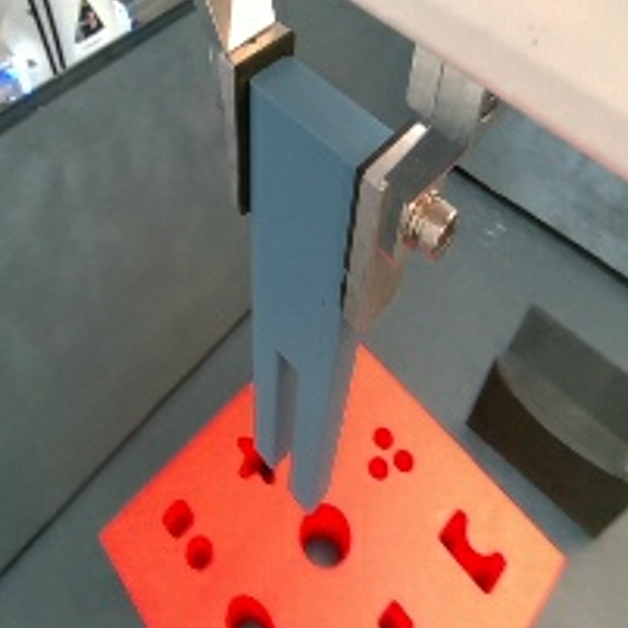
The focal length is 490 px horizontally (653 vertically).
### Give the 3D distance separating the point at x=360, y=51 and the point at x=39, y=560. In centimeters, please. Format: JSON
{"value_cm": 50.5}

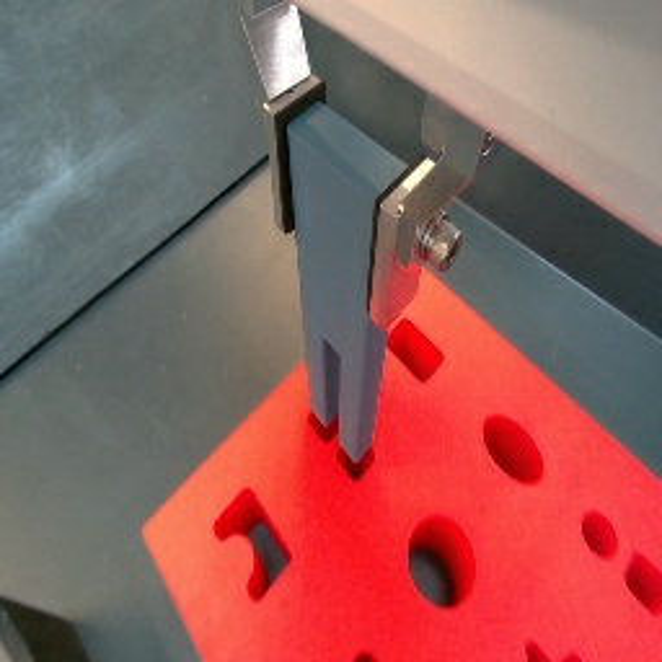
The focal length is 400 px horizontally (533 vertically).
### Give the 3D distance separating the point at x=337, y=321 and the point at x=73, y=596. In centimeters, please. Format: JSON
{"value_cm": 22.9}

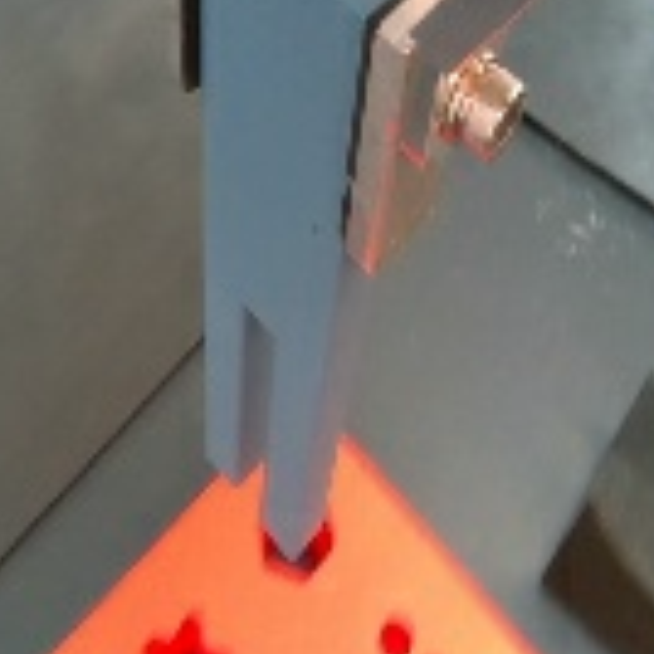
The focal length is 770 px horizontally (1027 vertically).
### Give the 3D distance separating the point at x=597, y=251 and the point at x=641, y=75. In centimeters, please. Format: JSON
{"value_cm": 9.6}

